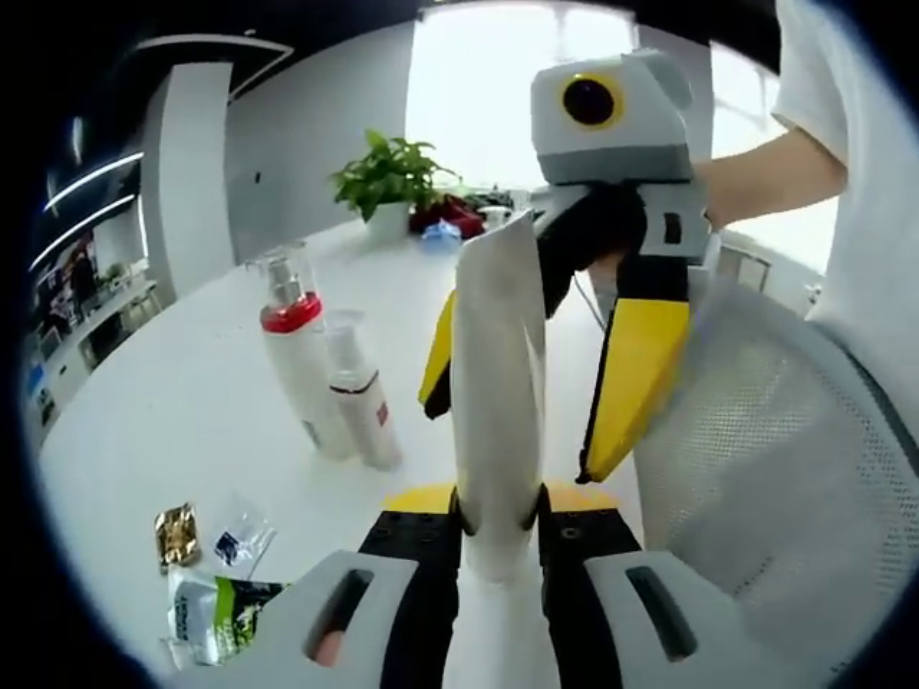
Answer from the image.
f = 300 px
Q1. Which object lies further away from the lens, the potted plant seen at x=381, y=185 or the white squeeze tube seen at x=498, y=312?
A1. potted plant

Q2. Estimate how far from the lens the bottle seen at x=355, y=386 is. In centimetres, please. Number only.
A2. 16.6

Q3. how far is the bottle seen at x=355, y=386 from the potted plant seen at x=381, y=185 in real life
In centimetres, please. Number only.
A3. 77.0

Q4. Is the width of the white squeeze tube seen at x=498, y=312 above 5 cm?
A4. no

